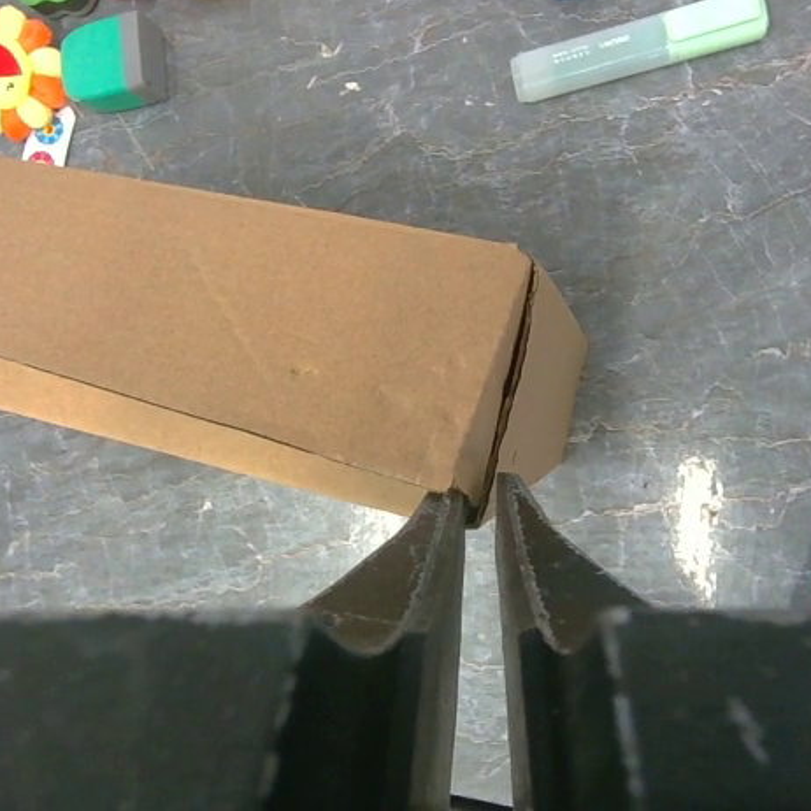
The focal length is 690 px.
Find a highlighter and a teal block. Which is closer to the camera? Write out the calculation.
Highlighter: pixel (724, 21), depth ≈ 30.5 cm
Teal block: pixel (114, 69), depth ≈ 36.1 cm
Compare the depths: 30.5 < 36.1
Closer to the camera: highlighter
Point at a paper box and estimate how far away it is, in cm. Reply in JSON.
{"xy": [364, 362], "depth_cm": 15.3}
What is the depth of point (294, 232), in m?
0.17
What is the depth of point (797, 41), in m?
0.31
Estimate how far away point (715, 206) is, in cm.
31.8
